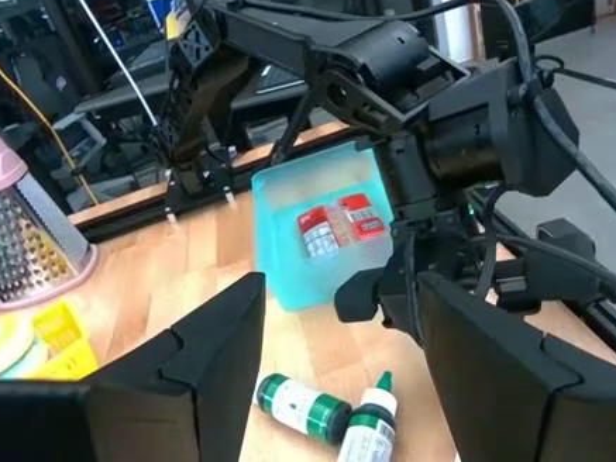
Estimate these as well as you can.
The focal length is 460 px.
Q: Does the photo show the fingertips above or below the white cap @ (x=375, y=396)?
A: Above.
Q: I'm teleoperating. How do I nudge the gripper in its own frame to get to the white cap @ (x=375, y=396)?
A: Right by 2 inches, down by 8 inches, forward by 7 inches.
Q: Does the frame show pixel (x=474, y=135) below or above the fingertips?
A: Above.
